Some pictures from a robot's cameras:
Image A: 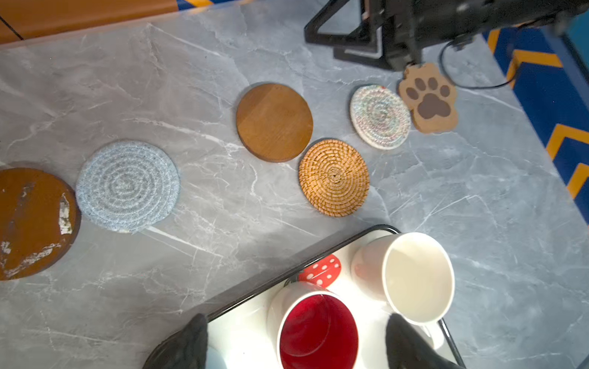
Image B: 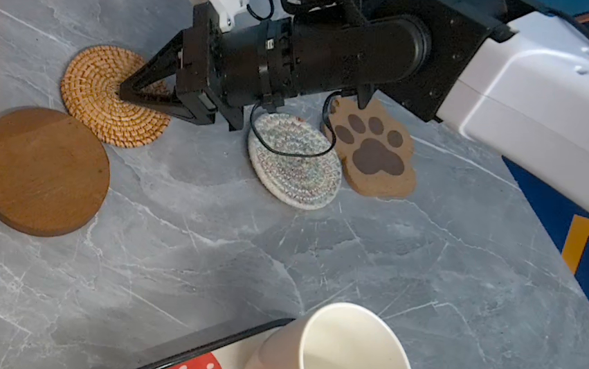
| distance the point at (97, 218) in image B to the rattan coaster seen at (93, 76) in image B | 5.3 in |
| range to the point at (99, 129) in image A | 12.4 in |
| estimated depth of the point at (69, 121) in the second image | 14.8 in |
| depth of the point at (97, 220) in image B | 14.2 in |
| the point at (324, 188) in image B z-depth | 20.1 in |
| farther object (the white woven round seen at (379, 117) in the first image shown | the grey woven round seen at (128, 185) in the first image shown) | the white woven round |
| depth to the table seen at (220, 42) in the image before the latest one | 14.8 in |
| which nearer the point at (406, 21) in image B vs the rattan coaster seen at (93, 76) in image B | the point at (406, 21) in image B |
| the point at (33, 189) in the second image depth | 13.0 in |
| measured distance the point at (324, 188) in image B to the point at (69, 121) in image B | 10.3 in |
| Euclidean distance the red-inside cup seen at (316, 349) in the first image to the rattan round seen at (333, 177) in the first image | 8.0 in |
